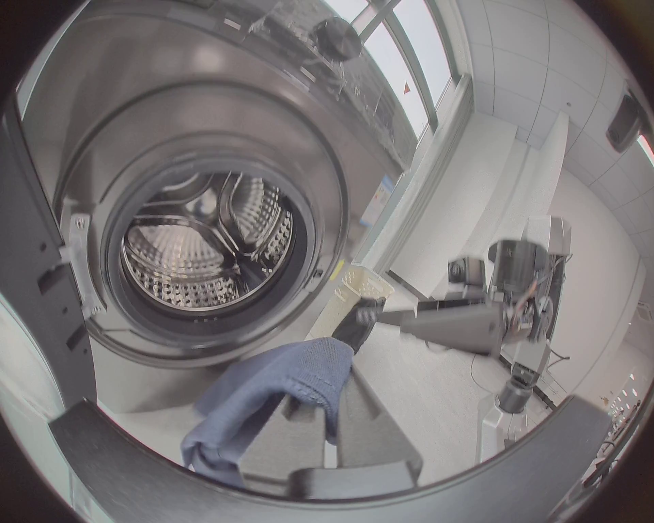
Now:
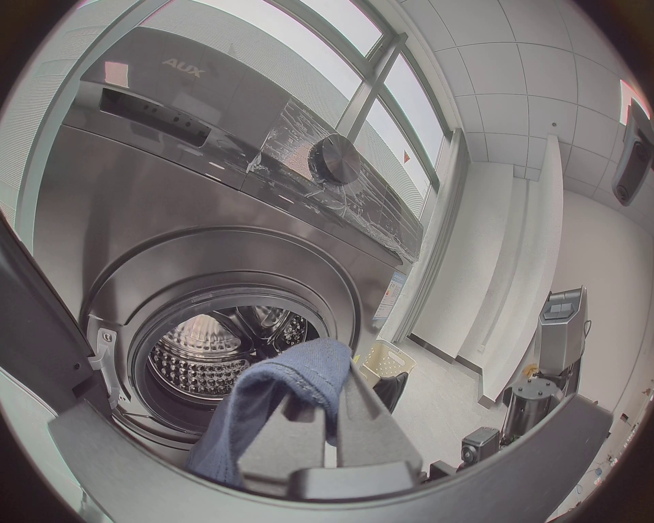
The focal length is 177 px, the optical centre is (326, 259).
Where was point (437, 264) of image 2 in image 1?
[423, 205]
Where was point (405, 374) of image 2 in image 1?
[383, 298]
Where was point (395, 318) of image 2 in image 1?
[377, 249]
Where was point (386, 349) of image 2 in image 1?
[366, 276]
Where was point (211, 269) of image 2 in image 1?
[197, 127]
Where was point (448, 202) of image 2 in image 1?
[443, 145]
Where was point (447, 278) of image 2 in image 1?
[431, 220]
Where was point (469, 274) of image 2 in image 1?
[453, 220]
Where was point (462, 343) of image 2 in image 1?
[436, 284]
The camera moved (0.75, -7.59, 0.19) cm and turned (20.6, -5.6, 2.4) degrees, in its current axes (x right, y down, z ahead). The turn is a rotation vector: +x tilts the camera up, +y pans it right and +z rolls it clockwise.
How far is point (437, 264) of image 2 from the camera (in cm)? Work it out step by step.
In image 1: (423, 205)
Lens distortion: too large to triangulate
Estimated depth ~ 201.9 cm
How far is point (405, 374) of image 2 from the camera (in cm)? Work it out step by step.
In image 1: (383, 298)
Lens distortion: too large to triangulate
Estimated depth ~ 67.4 cm
